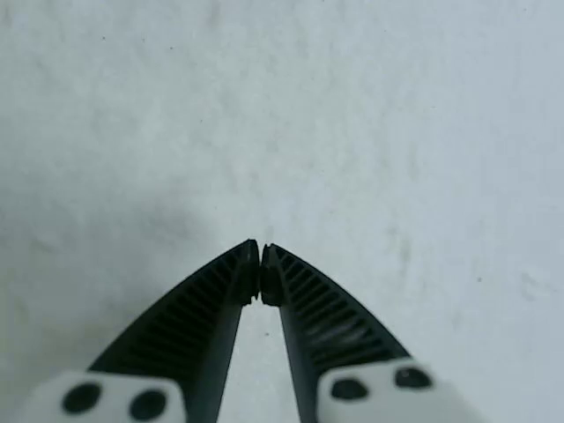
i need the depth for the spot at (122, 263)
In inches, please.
Approx. 5.7 inches
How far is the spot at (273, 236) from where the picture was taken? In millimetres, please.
Approx. 171 millimetres
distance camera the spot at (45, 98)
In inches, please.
Approx. 5.6 inches
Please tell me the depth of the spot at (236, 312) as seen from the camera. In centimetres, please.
Approx. 11.1 centimetres
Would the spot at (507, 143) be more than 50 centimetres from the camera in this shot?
No
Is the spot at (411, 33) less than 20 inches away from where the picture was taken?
Yes
